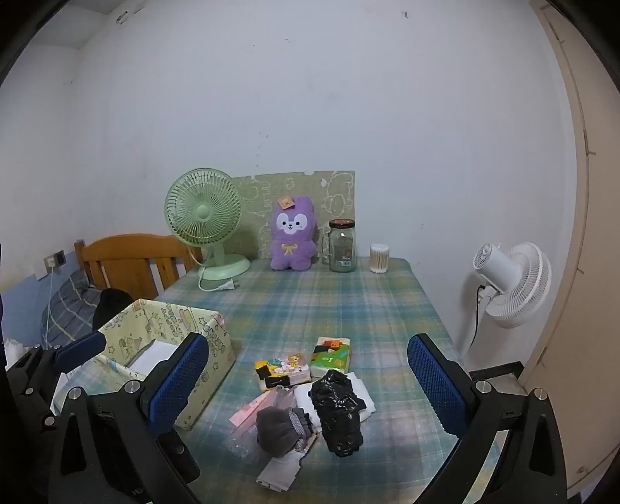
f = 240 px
> What's the minimum gripper opening that fits around the purple plush toy? (Unit: meters)
0.122 m
> How far is it from the purple plush toy seen at x=293, y=226 over to the green desk fan seen at x=203, y=202? (Unit: meters)
0.261 m
> Which object has the greater depth, the green desk fan or the yellow cartoon-print fabric box?
the green desk fan
> Okay, and how long is the purple plush toy? (Unit: meters)
0.217 m
> Find the depth of the purple plush toy. (Unit: meters)
0.674 m
